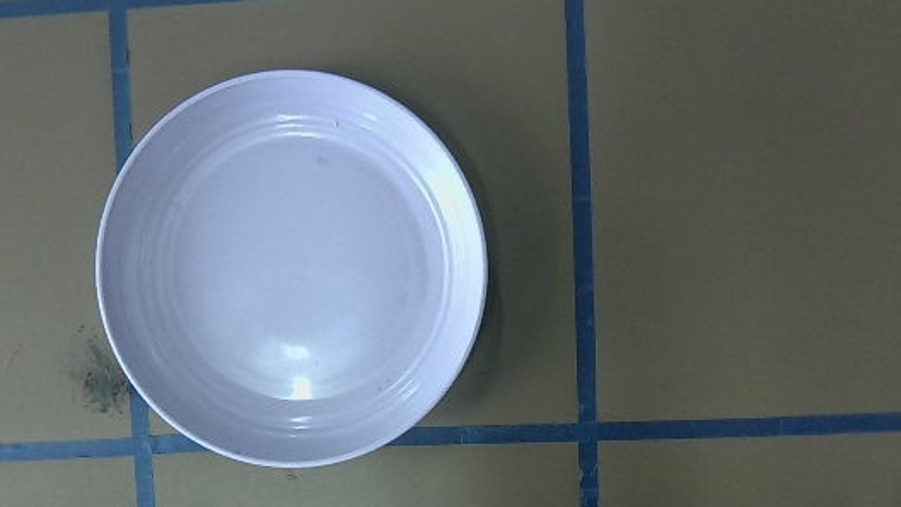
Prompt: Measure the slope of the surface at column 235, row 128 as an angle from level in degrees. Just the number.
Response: 33

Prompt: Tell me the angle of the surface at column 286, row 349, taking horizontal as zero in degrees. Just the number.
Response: 1

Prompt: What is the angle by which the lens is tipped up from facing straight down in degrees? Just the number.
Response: 2

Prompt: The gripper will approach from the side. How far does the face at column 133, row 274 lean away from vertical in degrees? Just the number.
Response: 54

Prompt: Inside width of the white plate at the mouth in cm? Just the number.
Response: 18.9

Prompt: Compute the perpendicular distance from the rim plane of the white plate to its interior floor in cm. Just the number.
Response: 2.3

